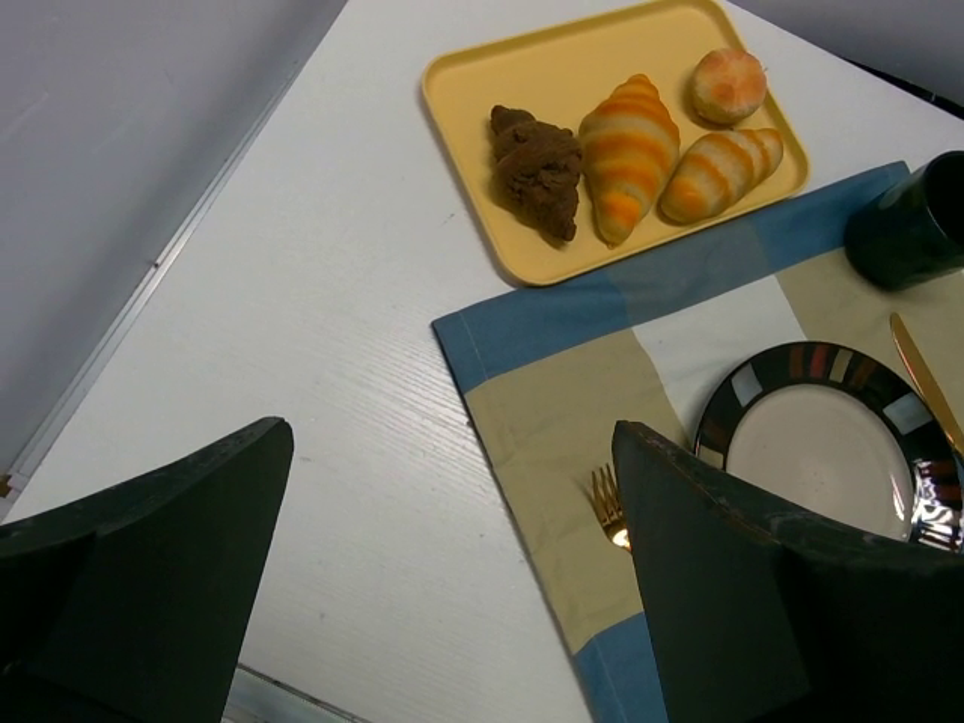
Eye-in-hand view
(1) Which side of centre would the smooth pale roll at (722,172) appear on in a copy of this photo wrongly mirrored left-to-right twice, right or left?
Solution: Right.
(2) Which half of the frame is the better place to drop a tool that must not touch the bread at (630,151), right or left?
Solution: Left.
(3) If something were placed exactly halfway between the little round bun at (726,85) and the dark chocolate pastry at (539,169), would it appear to the left of the little round bun at (726,85)?
Solution: Yes.
(4) If the picture were rotated 90 degrees to the left, would the dark chocolate pastry at (539,169) sit below or above the little round bun at (726,85)?
Solution: Below.
